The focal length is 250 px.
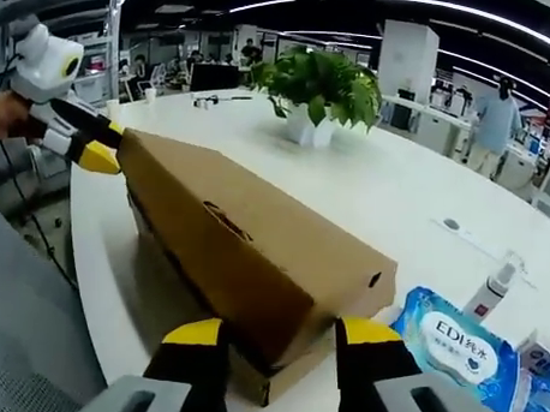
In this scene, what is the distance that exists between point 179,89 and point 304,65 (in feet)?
18.231

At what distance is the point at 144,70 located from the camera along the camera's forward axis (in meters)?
4.328

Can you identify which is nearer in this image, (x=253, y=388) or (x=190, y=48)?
(x=253, y=388)

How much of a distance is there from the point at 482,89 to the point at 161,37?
821.7cm

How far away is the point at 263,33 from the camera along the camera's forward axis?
18.377 ft

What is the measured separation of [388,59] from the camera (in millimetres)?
4500

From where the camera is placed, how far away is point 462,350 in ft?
0.542

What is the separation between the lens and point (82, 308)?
22.1cm

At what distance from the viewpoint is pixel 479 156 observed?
196.2cm

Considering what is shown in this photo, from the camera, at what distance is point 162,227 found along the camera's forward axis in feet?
0.504

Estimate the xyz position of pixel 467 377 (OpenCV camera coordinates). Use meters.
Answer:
(0.172, 0.154, 0.136)

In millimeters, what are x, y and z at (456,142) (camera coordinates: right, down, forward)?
(2412, -861, 2659)

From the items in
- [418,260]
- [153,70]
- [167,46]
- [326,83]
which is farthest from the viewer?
[167,46]

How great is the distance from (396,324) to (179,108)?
3.908 ft

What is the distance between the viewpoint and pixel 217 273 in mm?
114

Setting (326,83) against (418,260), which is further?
(326,83)

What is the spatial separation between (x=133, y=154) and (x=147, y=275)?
0.500 feet

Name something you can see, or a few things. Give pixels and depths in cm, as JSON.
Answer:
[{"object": "wet-wipe pack", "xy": [460, 353], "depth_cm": 16.2}]
